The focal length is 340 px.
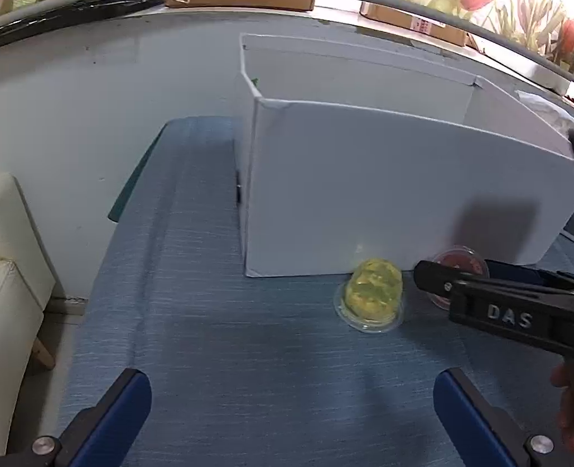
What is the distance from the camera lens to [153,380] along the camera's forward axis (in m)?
0.16

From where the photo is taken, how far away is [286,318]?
0.20 meters

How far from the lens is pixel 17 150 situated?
486 mm

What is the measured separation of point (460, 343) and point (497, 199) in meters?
0.10

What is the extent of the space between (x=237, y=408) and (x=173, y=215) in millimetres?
159

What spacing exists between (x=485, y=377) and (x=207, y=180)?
272 millimetres

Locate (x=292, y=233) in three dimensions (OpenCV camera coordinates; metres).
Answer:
(0.003, 0.000, 0.202)

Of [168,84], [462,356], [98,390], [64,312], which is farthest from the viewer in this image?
[64,312]

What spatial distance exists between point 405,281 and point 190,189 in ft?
0.63

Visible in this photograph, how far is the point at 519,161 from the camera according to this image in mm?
185

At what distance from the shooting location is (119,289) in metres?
0.20

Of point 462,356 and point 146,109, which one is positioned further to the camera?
point 146,109

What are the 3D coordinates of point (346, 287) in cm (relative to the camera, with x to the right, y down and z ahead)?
(3.7, 3.3, 21.0)

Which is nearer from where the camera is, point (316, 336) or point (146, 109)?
point (316, 336)

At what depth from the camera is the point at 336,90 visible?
34.3 cm

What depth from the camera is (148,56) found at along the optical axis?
43.1 centimetres

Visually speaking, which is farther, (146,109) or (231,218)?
(146,109)

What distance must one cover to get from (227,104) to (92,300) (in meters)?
0.38

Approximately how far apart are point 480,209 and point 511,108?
0.617 feet

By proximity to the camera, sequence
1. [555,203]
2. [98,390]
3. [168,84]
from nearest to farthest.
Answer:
[98,390] < [555,203] < [168,84]

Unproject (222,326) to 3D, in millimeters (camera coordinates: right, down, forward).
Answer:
(-38, 54, 193)

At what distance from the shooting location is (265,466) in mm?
136

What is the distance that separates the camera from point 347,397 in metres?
0.17
